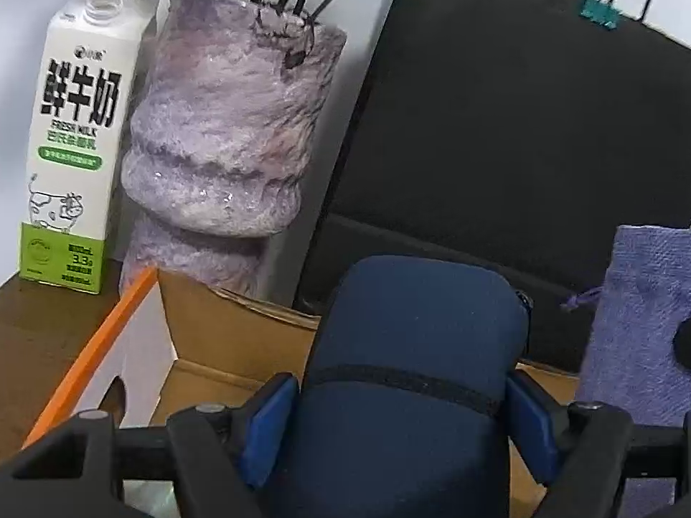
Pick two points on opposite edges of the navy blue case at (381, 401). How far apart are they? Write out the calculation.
Actual size ≈ 5.4 cm
Opposite edges: (300, 393), (504, 414)
Size in the image = √((504 − 300)² + (414 − 393)²) = 205 px
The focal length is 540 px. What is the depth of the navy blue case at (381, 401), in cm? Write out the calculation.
Distance = focal length × actual size / size in the image = 540 × 5.4 / 205 = 14.2 cm
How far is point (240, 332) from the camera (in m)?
0.336
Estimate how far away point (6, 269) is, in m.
0.462
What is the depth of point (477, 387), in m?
0.136
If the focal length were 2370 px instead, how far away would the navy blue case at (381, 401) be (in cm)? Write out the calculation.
Distance = focal length × actual size / size in the image = 2370 × 5.4 / 205 = 62.4 cm
